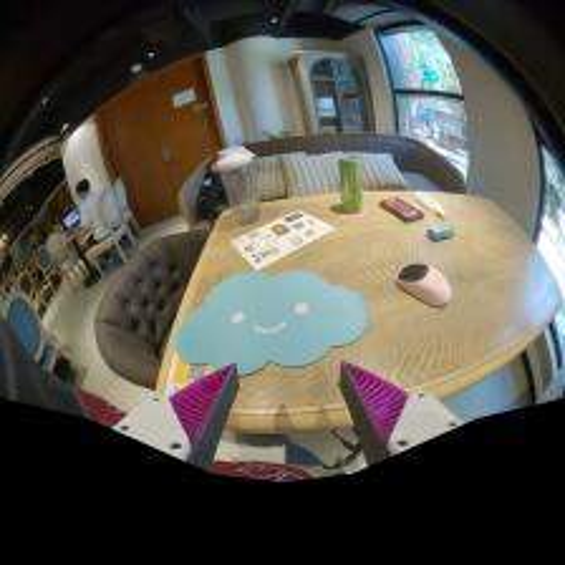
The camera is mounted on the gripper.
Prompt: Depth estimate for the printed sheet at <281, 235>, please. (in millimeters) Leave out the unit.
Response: 522

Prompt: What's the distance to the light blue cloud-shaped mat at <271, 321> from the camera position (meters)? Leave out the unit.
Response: 0.341

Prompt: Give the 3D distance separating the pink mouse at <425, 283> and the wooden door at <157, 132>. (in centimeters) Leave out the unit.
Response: 343.3

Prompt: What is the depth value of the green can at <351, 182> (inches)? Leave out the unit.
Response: 19.6

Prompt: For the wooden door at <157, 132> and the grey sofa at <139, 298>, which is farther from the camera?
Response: wooden door

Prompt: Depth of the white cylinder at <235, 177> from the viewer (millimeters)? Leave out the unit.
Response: 502

